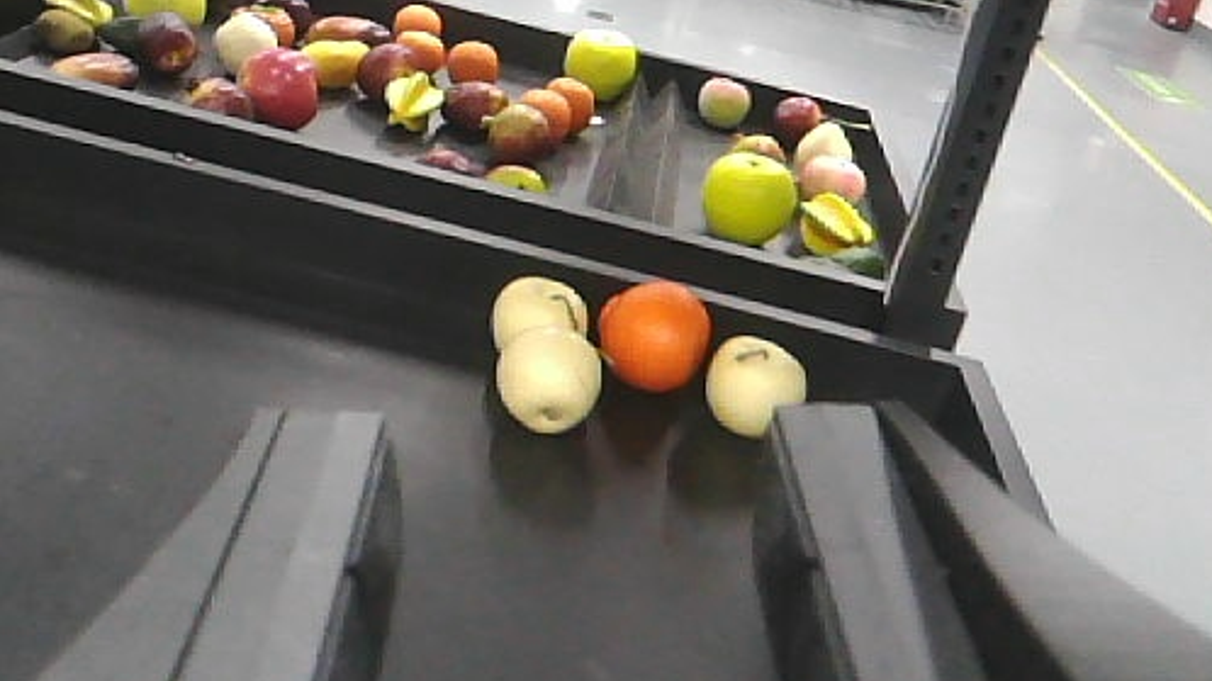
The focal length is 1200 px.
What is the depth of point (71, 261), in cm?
102.4
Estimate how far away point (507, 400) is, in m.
0.921
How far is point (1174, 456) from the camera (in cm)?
270.5
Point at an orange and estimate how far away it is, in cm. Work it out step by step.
Position in the image: (658, 334)
Endpoints: (599, 336), (711, 336)
Apparent size = 711 - 599 = 112 px
Real size ≈ 9.4 cm
Distance = focal length × real size / apparent size = 1200 × 9.4 / 112 = 100.7 cm
